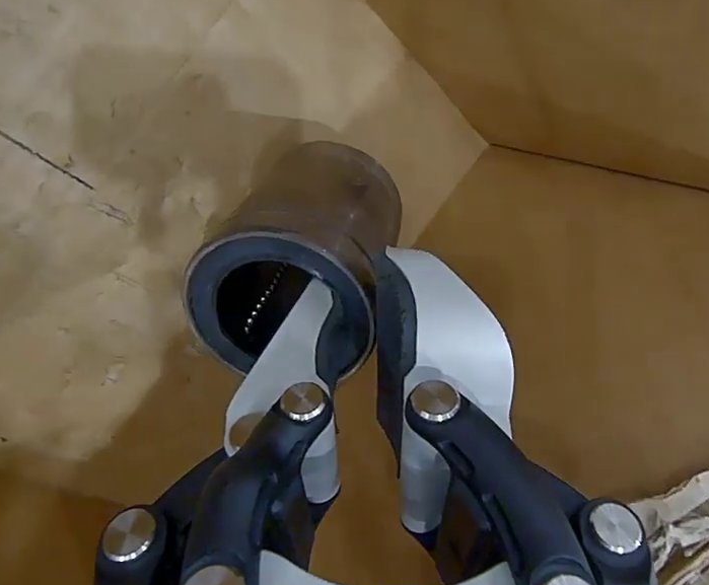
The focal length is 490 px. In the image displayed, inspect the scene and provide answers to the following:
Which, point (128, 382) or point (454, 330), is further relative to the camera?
point (128, 382)

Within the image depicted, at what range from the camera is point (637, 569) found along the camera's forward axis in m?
0.06

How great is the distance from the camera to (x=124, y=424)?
0.20m

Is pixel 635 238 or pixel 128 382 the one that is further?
pixel 128 382

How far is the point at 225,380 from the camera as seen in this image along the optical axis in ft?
0.69

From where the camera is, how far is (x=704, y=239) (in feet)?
0.39

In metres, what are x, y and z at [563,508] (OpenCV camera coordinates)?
(0.031, 0.033, 0.071)

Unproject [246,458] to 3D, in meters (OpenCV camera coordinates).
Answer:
(-0.018, 0.027, 0.081)

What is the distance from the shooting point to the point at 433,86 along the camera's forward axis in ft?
0.62

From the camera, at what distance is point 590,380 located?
0.13m

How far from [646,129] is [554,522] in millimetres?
104

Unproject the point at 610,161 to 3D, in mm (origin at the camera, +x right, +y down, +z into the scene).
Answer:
(80, -42, 145)

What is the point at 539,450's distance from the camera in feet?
0.42

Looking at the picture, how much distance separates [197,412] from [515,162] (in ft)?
0.54

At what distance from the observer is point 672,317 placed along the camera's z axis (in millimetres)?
117

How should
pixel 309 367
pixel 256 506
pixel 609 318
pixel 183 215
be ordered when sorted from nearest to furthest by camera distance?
pixel 256 506 → pixel 309 367 → pixel 609 318 → pixel 183 215

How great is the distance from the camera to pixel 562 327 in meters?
0.14

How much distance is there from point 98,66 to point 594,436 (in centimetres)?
17.7

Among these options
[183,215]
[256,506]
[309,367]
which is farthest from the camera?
[183,215]

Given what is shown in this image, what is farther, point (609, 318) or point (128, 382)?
point (128, 382)

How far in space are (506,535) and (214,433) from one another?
173 millimetres

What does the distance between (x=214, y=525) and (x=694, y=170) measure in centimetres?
13.6

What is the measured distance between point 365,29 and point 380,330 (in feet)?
0.41
